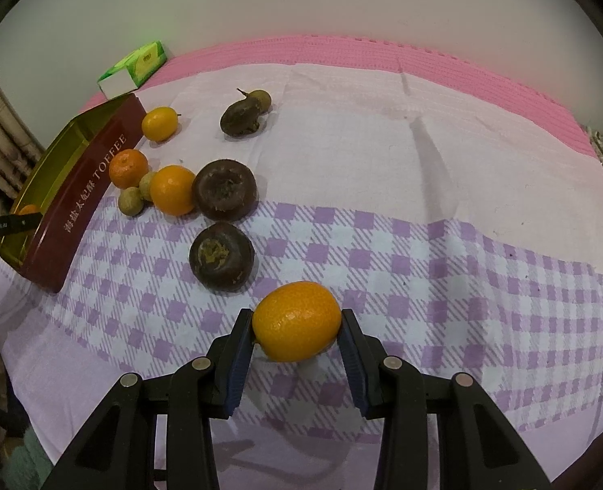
Does the camera see the point at <367, 364> from a shorter distance than the point at <378, 148>?
Yes.
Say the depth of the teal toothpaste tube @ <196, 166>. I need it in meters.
Can't see any teal toothpaste tube.
Does the photo show an oval kumquat?
Yes.
Does the photo show an orange mandarin?
Yes.
